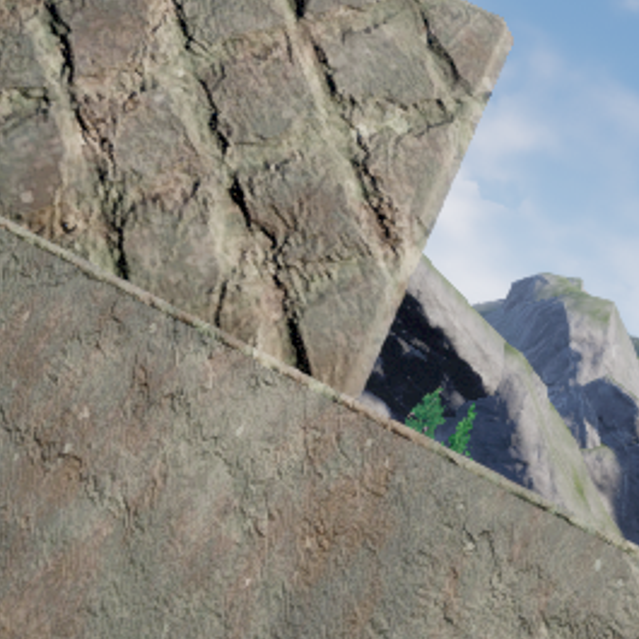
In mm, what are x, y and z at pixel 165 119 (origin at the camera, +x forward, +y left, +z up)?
(1536, 321, 420)

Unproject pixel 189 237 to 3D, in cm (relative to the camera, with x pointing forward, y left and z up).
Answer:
(150, 26, 17)

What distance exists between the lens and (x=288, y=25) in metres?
1.60

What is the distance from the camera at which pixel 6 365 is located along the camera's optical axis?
3.54ft

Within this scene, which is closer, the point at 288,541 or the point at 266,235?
the point at 288,541

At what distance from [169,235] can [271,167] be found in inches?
9.6

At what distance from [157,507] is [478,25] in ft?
3.98

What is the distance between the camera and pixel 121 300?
3.64 ft

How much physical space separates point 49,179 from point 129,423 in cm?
64

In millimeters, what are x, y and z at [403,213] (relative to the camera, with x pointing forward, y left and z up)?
(1560, -169, 227)

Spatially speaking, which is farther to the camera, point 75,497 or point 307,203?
point 307,203

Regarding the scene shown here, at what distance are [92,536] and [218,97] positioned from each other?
2.91 feet

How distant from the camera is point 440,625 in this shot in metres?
1.09

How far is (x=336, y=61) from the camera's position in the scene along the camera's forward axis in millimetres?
1600

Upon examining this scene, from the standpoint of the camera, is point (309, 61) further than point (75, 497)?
Yes

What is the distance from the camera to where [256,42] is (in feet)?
5.21

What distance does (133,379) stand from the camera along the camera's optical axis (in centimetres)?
110

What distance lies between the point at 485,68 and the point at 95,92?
0.85 metres

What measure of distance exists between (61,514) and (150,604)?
0.16 m

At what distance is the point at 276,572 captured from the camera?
1.08 m

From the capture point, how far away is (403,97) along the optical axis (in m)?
1.60
